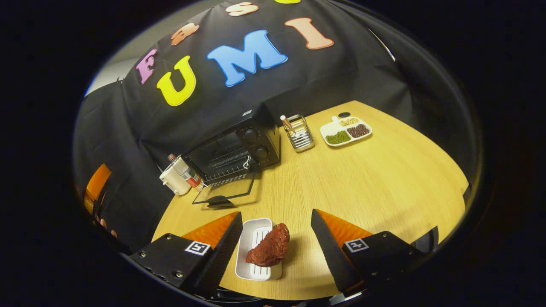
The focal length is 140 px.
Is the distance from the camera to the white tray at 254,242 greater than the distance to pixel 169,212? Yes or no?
no
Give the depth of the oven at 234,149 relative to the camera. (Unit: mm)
578 mm
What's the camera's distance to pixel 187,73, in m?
0.52 m
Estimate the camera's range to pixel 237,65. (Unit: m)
0.52 m
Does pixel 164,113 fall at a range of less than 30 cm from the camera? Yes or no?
no
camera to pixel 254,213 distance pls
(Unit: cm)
31 cm
